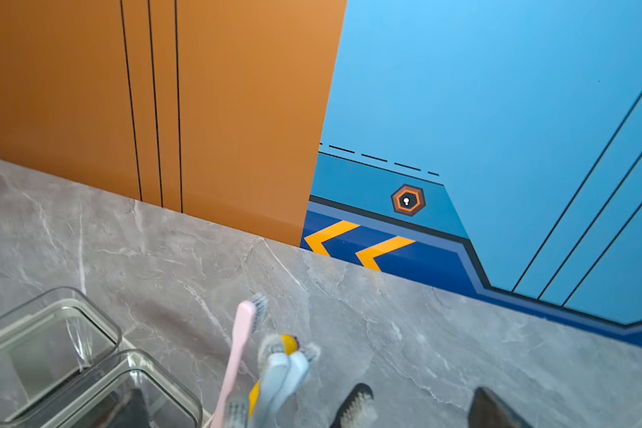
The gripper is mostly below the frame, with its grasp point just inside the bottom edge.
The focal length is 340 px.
> How far are the fingers' ends from the toothbrush at x=250, y=313 (inches)? Roughly is fine.
The gap is 3 inches.
